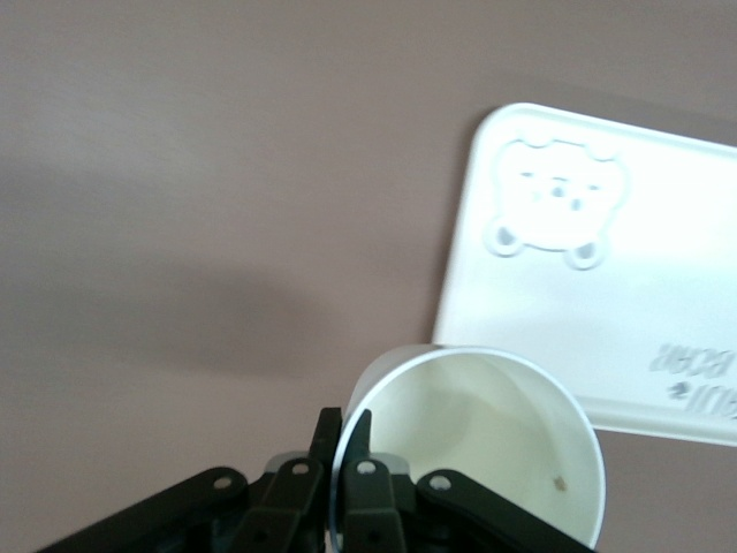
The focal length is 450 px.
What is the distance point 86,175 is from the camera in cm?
28.9

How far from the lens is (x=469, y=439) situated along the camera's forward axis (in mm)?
197

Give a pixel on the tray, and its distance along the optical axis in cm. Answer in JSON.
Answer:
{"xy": [622, 265], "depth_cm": 33.1}

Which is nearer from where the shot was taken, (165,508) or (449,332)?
(165,508)

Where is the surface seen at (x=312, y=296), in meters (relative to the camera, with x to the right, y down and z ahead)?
(-0.042, 0.011, 0.316)

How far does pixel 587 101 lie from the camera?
1.022ft

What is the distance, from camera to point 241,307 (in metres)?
0.312

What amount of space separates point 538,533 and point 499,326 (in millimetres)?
245

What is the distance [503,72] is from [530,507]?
10.52 inches

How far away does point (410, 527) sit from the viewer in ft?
0.357

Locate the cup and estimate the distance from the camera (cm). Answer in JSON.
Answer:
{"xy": [484, 438], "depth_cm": 19.3}

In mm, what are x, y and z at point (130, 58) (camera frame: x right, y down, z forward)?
(-153, -141, 280)

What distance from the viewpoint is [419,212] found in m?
0.313

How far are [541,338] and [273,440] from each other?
214 millimetres

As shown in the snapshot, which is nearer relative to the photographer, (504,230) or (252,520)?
(252,520)

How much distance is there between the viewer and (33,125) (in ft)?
0.922

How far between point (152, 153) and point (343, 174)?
0.412 ft

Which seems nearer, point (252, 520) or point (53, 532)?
point (252, 520)

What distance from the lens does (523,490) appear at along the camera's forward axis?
0.172 meters
